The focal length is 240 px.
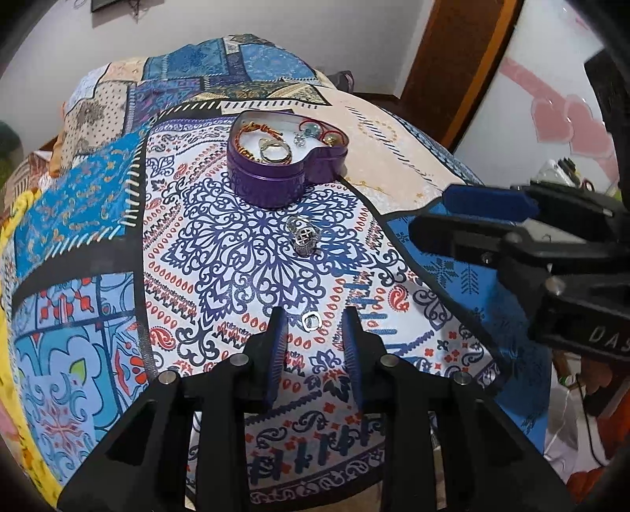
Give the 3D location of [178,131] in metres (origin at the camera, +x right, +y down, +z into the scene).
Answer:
(-0.141, -0.126, 0.197)

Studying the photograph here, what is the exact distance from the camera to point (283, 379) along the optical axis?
103mm

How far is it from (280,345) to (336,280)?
0.183 ft

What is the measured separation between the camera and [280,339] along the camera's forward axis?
9.7 centimetres

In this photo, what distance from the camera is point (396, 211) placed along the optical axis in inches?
6.95

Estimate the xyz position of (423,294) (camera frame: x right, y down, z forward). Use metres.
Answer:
(0.063, 0.023, 0.130)

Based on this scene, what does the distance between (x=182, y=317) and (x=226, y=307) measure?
28mm

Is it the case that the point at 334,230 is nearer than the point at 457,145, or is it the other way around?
the point at 334,230

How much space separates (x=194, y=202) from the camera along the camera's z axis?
0.157m

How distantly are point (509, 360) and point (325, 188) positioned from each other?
174mm

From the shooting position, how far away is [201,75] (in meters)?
0.468

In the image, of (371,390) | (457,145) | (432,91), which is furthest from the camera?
(432,91)

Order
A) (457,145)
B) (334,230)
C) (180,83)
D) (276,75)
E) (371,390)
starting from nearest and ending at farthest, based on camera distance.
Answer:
(371,390), (334,230), (180,83), (276,75), (457,145)

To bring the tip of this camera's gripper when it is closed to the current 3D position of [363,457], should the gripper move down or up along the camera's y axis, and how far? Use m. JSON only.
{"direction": "down", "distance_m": 0.051}

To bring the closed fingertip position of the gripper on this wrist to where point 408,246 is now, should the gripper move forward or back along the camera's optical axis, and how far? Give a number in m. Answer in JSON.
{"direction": "forward", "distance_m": 0.025}

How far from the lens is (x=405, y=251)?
0.501 feet

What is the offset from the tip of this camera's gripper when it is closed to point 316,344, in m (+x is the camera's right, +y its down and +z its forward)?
(0.001, 0.011, -0.014)

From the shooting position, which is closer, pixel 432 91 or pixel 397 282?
pixel 397 282

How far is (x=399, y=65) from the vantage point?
5.088 feet

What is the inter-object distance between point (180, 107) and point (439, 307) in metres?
0.313

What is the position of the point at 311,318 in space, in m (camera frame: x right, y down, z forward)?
(-0.002, 0.034, 0.125)

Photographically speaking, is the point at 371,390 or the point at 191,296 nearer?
the point at 371,390

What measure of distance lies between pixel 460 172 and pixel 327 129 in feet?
0.628

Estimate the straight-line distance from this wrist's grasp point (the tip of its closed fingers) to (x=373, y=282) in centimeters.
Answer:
3.9

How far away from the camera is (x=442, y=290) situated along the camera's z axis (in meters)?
0.129

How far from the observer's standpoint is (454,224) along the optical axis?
0.284ft

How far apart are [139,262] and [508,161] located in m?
1.210
